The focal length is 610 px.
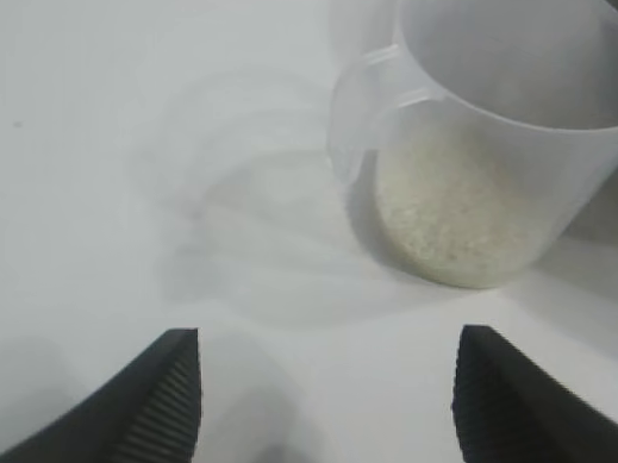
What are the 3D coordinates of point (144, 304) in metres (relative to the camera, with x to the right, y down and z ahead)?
(-0.050, 0.022, 0.190)

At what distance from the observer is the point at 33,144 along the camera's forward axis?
228 mm

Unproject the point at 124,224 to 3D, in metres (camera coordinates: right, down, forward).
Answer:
(-0.061, -0.002, 0.208)

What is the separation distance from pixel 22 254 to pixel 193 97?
0.287 ft

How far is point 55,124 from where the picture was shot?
0.768 feet

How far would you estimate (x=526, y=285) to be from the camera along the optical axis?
197 millimetres

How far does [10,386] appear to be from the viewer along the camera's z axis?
0.571ft

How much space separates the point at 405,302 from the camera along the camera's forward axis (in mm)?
192

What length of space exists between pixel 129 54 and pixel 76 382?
0.469ft

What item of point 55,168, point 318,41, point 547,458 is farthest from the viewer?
point 318,41

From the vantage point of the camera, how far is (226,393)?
17.4 cm

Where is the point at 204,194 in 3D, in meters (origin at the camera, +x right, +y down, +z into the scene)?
(-0.036, -0.013, 0.216)

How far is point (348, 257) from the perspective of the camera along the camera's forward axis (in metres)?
0.202

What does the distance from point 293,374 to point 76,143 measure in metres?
0.120

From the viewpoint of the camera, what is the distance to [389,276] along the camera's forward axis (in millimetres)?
198

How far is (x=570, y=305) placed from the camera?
0.194m

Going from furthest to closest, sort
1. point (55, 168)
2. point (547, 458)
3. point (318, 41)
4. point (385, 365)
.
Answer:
point (318, 41), point (55, 168), point (385, 365), point (547, 458)

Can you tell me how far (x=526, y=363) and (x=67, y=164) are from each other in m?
0.178

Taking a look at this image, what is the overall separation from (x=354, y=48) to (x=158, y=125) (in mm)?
92

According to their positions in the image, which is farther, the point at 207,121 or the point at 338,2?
the point at 338,2

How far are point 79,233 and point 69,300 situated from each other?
0.025m

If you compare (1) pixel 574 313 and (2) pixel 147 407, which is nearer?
(2) pixel 147 407
